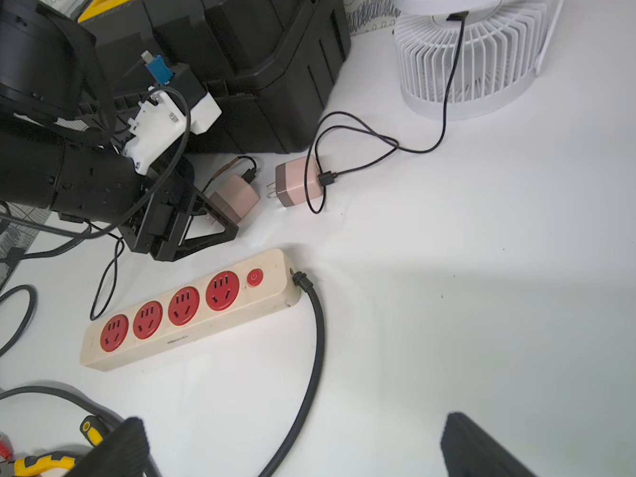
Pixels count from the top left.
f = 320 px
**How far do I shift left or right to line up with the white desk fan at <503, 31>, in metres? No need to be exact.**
Right: 0.17 metres

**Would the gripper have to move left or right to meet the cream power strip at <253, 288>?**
Left

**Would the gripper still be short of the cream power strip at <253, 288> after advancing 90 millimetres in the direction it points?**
Yes

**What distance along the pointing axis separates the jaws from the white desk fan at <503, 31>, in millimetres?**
253 millimetres

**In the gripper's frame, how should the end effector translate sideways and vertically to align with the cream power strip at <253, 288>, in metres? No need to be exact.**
Left: 0.04 metres, then down: 0.07 metres

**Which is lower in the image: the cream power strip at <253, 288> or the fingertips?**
The fingertips

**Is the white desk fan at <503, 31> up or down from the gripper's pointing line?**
Up

